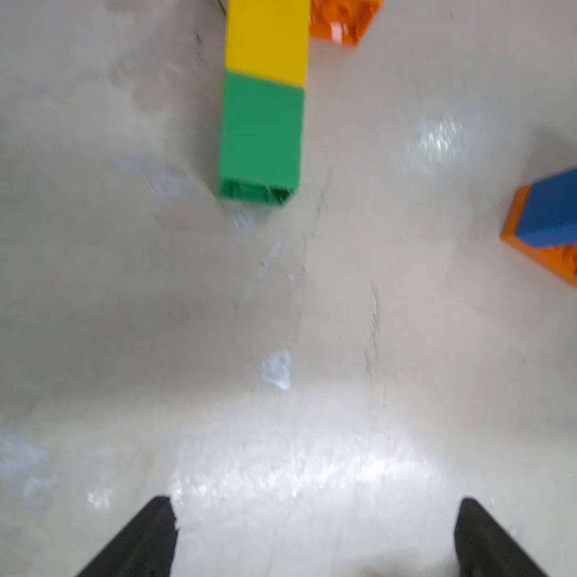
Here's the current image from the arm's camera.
### Which edge of the image, right or left, should be trimmed inward to remove the green block near (261, 105) while keeping the blue lego brick near (552, 220)?
Left.

### Suppose a robot drags the blue lego brick near (552, 220) a little to the left. Relative to the image, is that toward the centre or away from the centre?
Toward the centre.

### Viewing this photo on a small screen that starts at the top and scrolls down, which of the blue lego brick near (552, 220) or the green block near (261, 105) comes into view first?
The green block.

